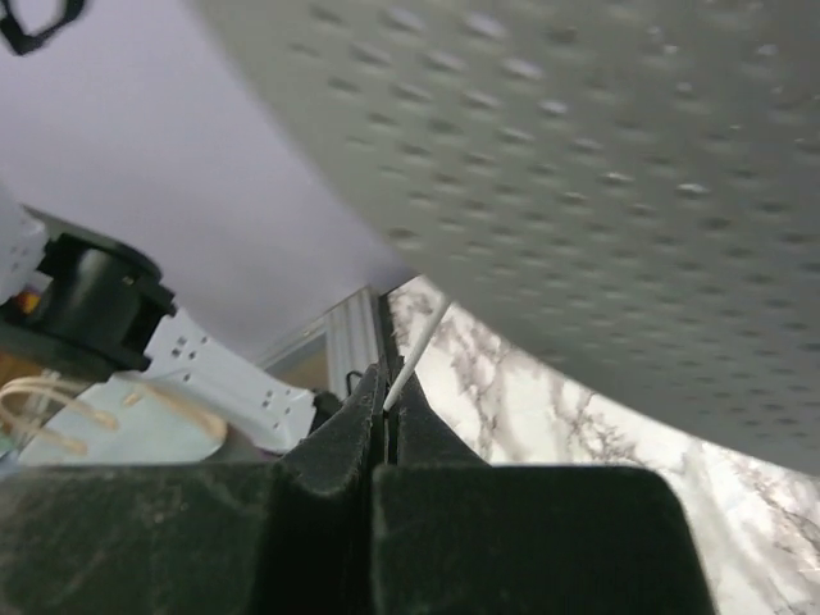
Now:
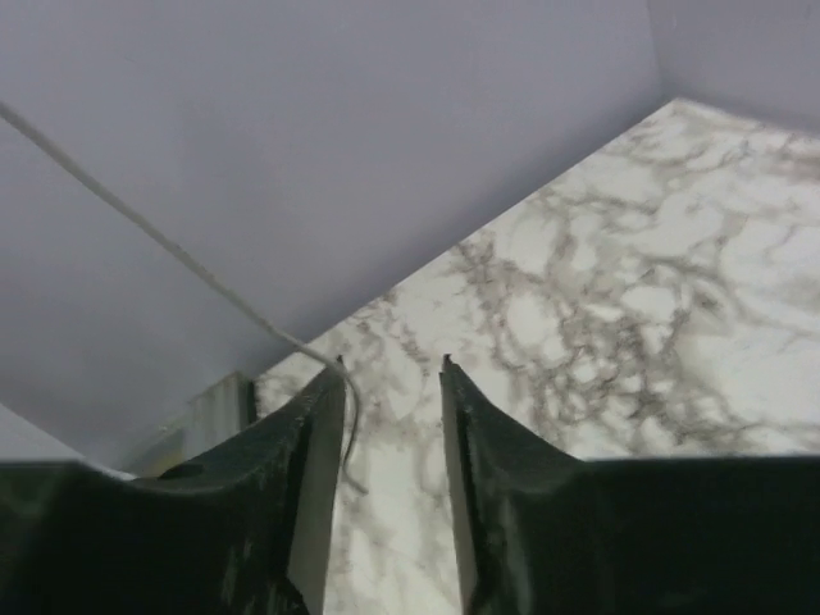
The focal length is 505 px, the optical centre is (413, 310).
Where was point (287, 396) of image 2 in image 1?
[421, 315]
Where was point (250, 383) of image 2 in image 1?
[381, 297]
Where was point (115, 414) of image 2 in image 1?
[265, 320]
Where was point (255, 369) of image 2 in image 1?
[383, 283]
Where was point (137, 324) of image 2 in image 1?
[283, 244]
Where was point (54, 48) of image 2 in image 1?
out of view
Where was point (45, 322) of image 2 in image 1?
[208, 243]
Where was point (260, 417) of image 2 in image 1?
[396, 334]
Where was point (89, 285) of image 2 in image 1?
[242, 210]
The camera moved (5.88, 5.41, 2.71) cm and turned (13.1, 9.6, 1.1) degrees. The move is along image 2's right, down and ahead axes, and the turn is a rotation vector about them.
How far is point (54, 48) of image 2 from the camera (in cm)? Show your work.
In image 1: out of view, so can't triangulate
Depth by eye ≈ 48.5 cm
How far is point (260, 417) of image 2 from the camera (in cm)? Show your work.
In image 1: (396, 334)
Lens distortion: small
With the camera's turn undone = (396, 334) rotated by (-13.1, -9.6, -1.1) degrees = (309, 456)
Disparity in x = 309 - 260 = 49 px
Pixels from centre = 309 - 413 = -104 px
Depth = (focal length * move right - pixels from centre * move ahead) / disparity = (505 * 5.88 - (-104) * 2.71) / 49 = (2969.4 - (-281.84)) / 49 = 3251.24 / 49 = 66.4 cm
